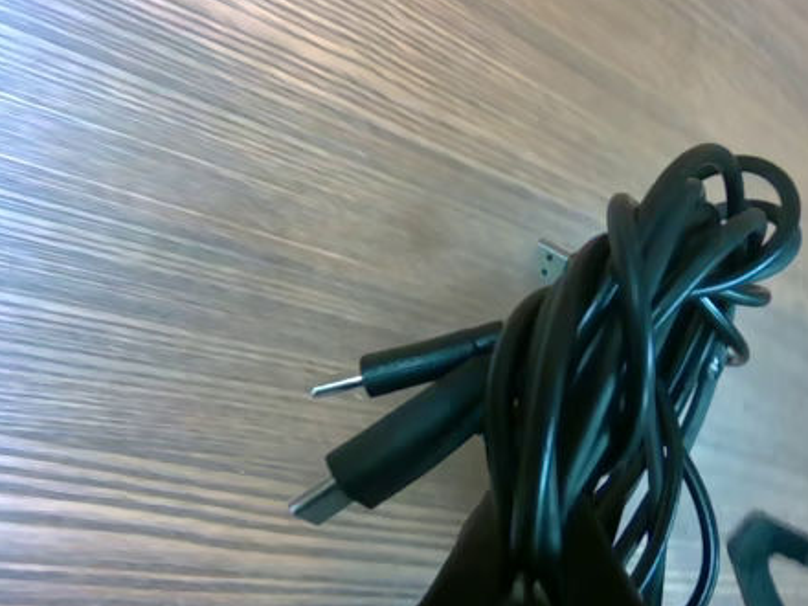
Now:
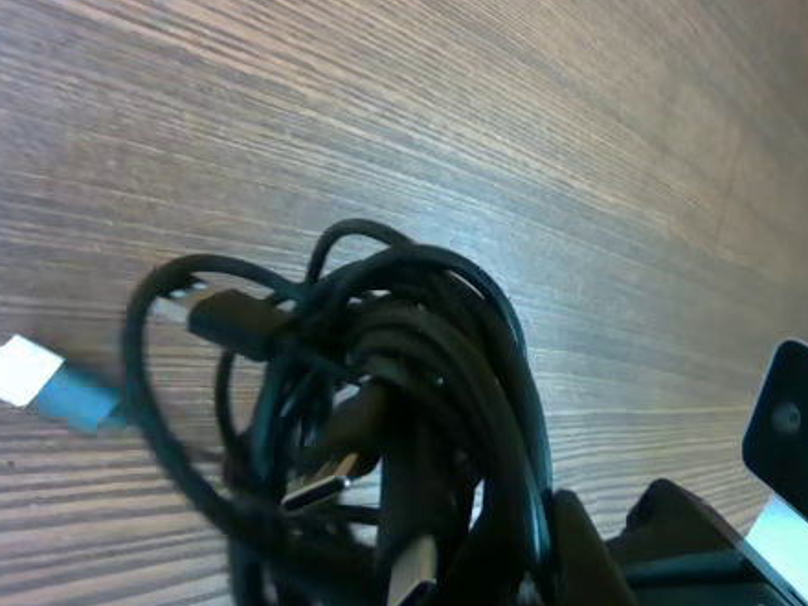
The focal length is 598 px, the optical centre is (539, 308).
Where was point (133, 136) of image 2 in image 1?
[479, 257]
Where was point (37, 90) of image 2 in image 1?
[428, 223]
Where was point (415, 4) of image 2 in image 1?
hidden
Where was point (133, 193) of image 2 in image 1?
[471, 301]
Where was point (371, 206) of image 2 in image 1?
hidden
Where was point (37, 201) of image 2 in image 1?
[412, 304]
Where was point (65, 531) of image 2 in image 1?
[381, 573]
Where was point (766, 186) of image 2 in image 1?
out of view
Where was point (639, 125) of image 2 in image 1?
out of view
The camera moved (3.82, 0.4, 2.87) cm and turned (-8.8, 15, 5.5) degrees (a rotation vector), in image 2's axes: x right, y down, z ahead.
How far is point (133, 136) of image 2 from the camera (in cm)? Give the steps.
Same point in image 1: (479, 257)
Lens distortion: small
Corrected for the turn = (479, 257) rotated by (8.8, -15, -5.5) degrees = (299, 170)
Disparity in x = 299 - 133 = 166 px
Pixels from centre = 299 - 539 = -240 px
Depth = (focal length * move right - pixels from centre * move ahead) / disparity = (598 * 3.82 - (-240) * 2.87) / 166 = (2284.36 - (-688.8)) / 166 = 2973.16 / 166 = 17.9 cm
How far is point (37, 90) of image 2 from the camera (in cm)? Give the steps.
Same point in image 1: (428, 223)
Lens distortion: small
Corrected for the turn = (428, 223) rotated by (8.8, -15, -5.5) degrees = (232, 134)
Disparity in x = 232 - 37 = 195 px
Pixels from centre = 232 - 539 = -307 px
Depth = (focal length * move right - pixels from centre * move ahead) / disparity = (598 * 3.82 - (-307) * 2.87) / 195 = (2284.36 - (-881.09)) / 195 = 3165.45 / 195 = 16.2 cm
